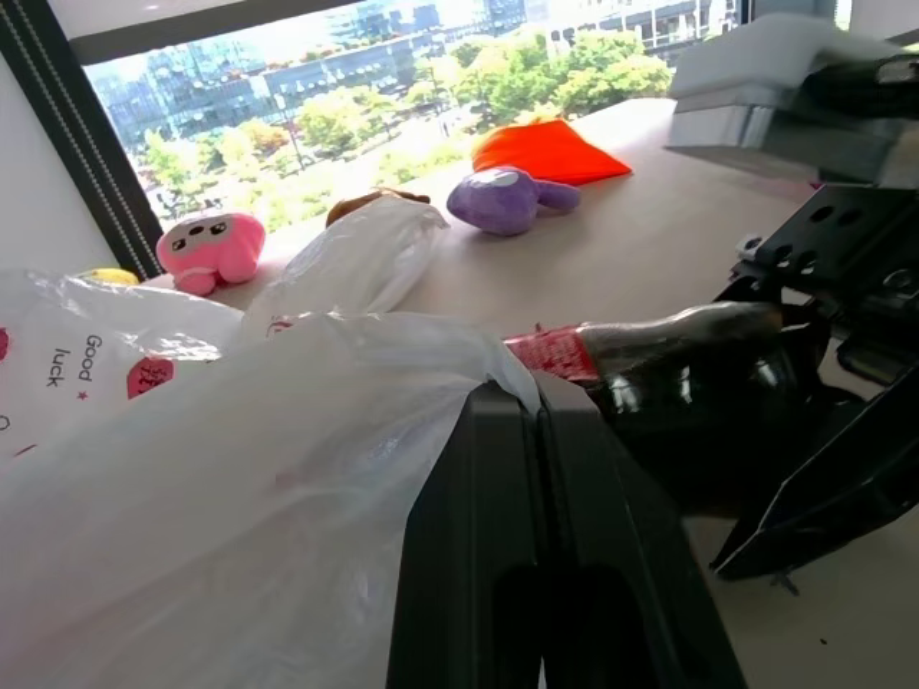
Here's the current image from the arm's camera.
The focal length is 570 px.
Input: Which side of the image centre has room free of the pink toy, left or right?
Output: Right
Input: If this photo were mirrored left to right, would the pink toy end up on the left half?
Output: No
